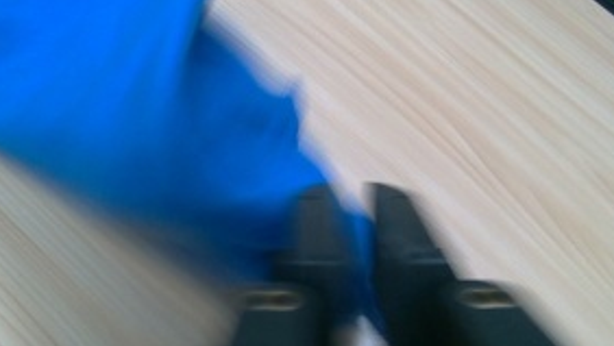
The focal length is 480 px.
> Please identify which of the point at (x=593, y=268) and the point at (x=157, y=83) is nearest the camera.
The point at (x=157, y=83).
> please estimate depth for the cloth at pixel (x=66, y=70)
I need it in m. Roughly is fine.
Around 0.18 m.
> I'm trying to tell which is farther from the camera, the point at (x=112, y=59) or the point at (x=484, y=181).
The point at (x=484, y=181).
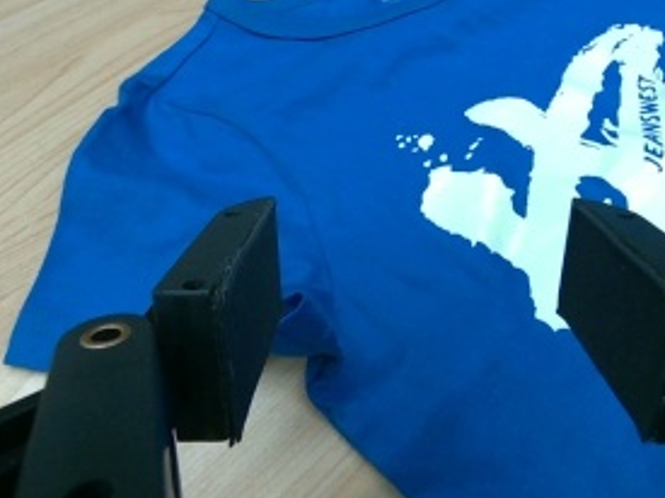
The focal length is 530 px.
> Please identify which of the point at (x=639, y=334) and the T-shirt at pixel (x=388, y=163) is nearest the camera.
The point at (x=639, y=334).
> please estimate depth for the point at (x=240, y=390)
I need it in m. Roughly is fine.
Around 0.08 m.
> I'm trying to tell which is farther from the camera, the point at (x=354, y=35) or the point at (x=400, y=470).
The point at (x=354, y=35).
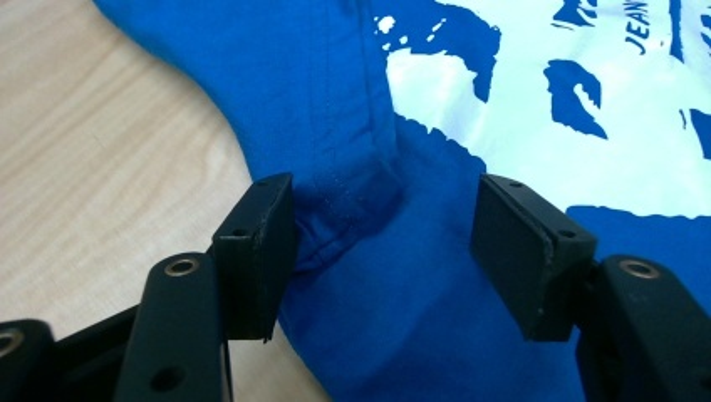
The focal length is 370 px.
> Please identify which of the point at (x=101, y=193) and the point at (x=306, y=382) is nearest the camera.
The point at (x=306, y=382).
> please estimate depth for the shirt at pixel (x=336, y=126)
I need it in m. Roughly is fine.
Around 0.11 m.
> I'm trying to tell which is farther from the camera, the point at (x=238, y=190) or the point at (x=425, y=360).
The point at (x=238, y=190).
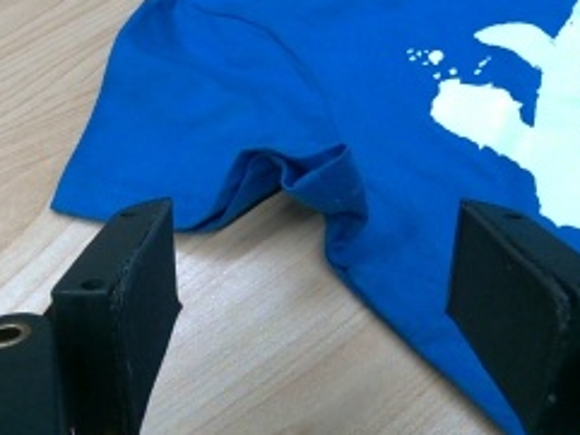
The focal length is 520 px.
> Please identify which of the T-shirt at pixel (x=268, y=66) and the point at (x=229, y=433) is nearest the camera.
The point at (x=229, y=433).
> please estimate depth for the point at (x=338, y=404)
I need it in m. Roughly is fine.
Around 0.15 m.
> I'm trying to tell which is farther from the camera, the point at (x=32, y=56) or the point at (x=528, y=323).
The point at (x=32, y=56).
